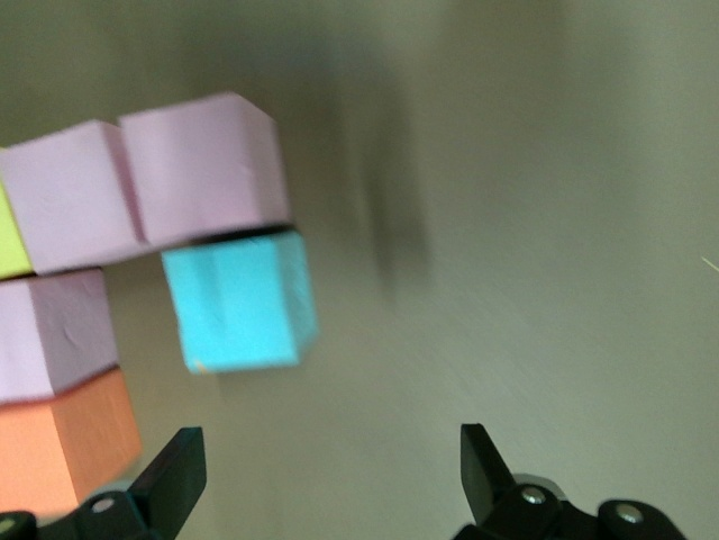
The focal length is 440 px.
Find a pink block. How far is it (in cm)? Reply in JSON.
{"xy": [56, 325], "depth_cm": 24.0}
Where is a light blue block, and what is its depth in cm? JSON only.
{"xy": [243, 300], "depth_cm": 21.1}
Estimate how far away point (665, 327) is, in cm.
25.6
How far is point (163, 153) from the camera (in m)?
0.206
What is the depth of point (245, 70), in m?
0.258
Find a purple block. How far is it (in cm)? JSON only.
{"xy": [69, 182], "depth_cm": 21.3}
